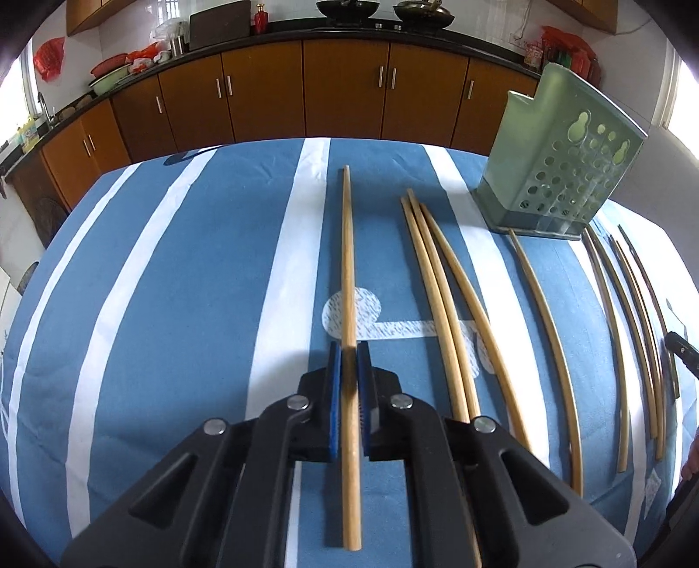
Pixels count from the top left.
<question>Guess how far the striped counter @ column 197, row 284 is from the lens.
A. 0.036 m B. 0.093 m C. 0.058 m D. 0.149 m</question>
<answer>D.</answer>
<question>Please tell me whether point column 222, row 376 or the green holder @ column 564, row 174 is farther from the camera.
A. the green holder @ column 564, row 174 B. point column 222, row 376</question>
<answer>A.</answer>
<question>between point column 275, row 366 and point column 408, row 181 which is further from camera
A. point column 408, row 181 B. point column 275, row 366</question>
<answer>A.</answer>
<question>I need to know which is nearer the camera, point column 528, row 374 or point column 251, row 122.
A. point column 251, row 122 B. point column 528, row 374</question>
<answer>B.</answer>
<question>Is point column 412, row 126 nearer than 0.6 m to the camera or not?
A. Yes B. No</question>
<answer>B.</answer>
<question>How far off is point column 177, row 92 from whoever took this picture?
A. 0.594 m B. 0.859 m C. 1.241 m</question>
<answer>B.</answer>
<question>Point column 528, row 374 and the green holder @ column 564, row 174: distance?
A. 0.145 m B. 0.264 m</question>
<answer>A.</answer>
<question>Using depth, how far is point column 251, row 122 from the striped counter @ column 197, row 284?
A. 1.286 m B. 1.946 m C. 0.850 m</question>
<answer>A.</answer>
